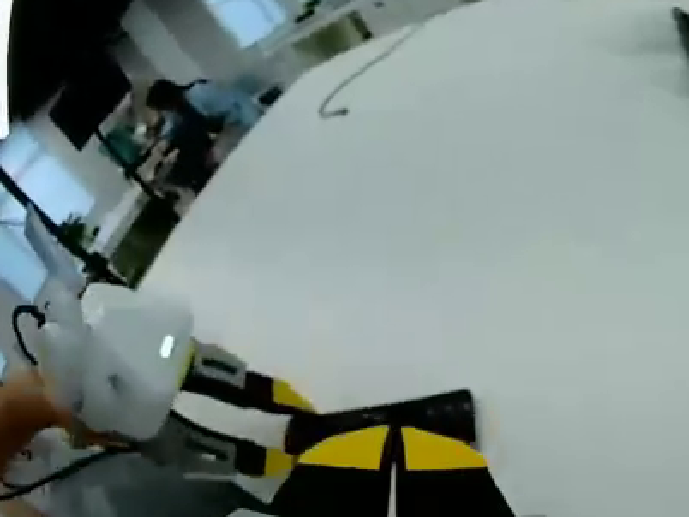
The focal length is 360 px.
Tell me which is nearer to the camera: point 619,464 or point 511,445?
point 619,464

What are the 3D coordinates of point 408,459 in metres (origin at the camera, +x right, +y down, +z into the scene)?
(0.015, 0.051, 0.081)

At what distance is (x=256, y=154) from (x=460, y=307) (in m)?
0.715

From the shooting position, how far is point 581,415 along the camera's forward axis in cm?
16.3

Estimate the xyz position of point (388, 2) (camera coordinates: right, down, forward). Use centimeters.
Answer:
(26.5, -191.9, 221.1)

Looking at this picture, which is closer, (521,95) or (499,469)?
(499,469)

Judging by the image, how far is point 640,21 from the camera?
345 millimetres

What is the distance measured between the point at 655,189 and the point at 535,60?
328mm

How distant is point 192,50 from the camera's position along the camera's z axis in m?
3.324

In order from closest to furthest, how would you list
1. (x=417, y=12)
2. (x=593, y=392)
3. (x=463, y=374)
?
1. (x=593, y=392)
2. (x=463, y=374)
3. (x=417, y=12)

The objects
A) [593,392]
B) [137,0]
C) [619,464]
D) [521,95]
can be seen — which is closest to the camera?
[619,464]

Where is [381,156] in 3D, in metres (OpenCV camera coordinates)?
(0.049, -0.140, 0.481)

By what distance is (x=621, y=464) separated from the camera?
0.130 meters

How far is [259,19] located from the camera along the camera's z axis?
387.0 centimetres

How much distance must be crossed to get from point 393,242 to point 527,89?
0.912ft

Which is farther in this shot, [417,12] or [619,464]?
[417,12]

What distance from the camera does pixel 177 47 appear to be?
3.203 meters

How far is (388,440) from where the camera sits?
0.092 metres

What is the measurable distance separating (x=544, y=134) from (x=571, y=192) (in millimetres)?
99

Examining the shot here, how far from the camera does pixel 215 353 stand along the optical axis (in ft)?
0.766

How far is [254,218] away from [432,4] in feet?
7.949

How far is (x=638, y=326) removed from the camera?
168 mm

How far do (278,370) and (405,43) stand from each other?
2.814 feet
